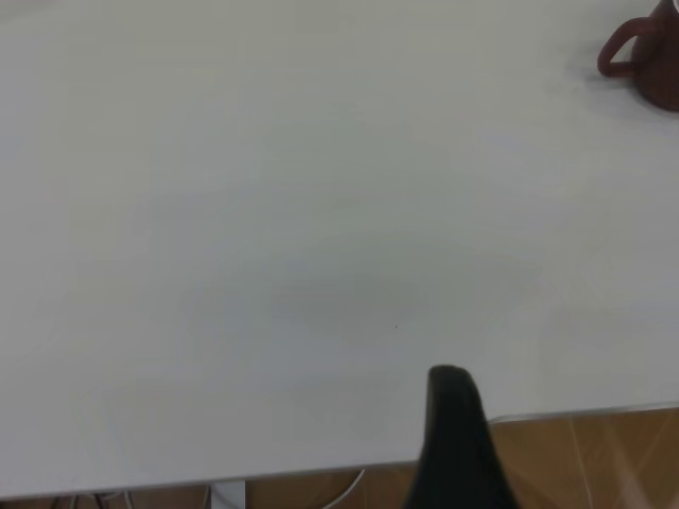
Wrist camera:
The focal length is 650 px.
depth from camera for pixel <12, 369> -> Around 0.486 meters.
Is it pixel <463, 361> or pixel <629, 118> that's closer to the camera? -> Pixel <463, 361>.
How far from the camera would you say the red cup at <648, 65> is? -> Around 0.548 meters.
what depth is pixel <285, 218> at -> Around 0.533 meters.
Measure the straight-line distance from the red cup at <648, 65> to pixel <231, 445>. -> Around 0.453 meters.
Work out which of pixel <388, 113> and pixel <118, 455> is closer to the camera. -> Pixel <118, 455>.
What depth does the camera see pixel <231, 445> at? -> Around 0.459 meters.
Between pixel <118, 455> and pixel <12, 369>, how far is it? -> Around 0.108 meters.
